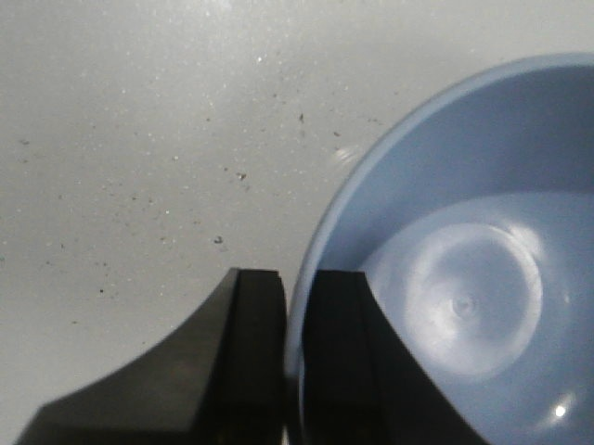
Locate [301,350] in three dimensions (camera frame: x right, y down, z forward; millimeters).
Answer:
(1, 29, 90)

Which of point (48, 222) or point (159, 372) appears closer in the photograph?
point (159, 372)

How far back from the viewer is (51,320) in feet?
0.495

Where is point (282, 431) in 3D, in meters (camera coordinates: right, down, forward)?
(-0.002, 0.036, 0.071)

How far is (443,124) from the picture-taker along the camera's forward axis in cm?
12.1

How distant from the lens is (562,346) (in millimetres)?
156

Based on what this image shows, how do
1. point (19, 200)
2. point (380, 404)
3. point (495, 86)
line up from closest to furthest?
1. point (380, 404)
2. point (495, 86)
3. point (19, 200)

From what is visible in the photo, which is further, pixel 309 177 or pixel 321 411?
pixel 309 177

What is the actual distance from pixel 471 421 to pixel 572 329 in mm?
46

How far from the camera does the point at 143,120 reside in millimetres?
151

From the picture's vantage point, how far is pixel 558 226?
15.3 centimetres

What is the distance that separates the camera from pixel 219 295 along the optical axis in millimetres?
97

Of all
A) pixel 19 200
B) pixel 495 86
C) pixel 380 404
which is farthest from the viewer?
pixel 19 200

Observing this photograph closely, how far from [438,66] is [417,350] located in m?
0.097

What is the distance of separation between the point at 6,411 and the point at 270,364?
124 mm

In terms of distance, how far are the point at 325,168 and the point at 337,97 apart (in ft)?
0.078

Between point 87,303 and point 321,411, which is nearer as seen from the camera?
point 321,411

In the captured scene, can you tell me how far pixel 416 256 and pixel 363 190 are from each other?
0.042 meters

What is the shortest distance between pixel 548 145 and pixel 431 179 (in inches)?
1.34

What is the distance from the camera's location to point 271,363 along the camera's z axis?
79mm

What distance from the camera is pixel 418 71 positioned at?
0.502 feet

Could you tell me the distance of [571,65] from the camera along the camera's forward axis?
0.340 ft

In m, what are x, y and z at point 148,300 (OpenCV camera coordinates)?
(-0.050, 0.033, 0.152)
